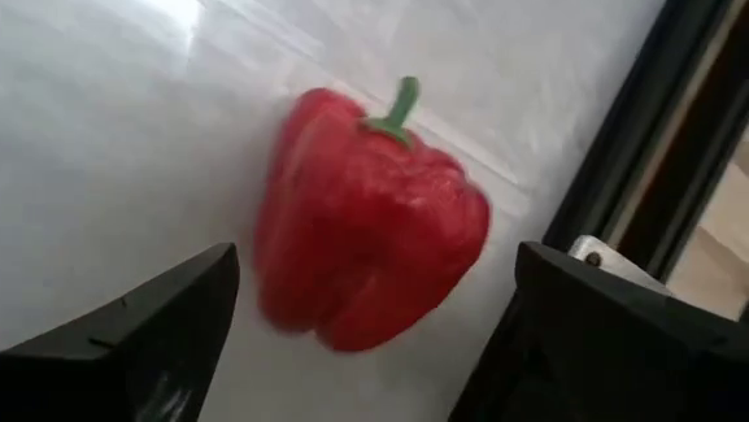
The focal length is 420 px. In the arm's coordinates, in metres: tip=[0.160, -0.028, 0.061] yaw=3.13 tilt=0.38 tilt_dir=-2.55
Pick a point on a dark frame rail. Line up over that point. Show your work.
Dark frame rail: at (645, 149)
Spot straight below the gripper: (337, 235)
Gap right in the picture ≈ 0.194 m
Gap up in the picture ≈ 0.023 m
Picture right, in the arm's axes = (cos(yaw), sin(yaw)) = (cos(3.13), sin(3.13)) = (-1.000, 0.012)
Picture up, in the arm's axes = (-sin(yaw), cos(yaw)) = (-0.012, -1.000)
Move = gap right * picture right + gap up * picture up = 0.194 * (-1.000, 0.012) + 0.023 * (-0.012, -1.000) = (-0.194, -0.021) m
Goal = tip + move = (0.160, -0.028) + (-0.194, -0.021) = (-0.034, -0.049) m
Distance to move = sqrt((-0.194)^2 + (-0.021)^2) = 0.195 m
Already lined up (within 0.02 m)? 0.195 >= 0.02, so no
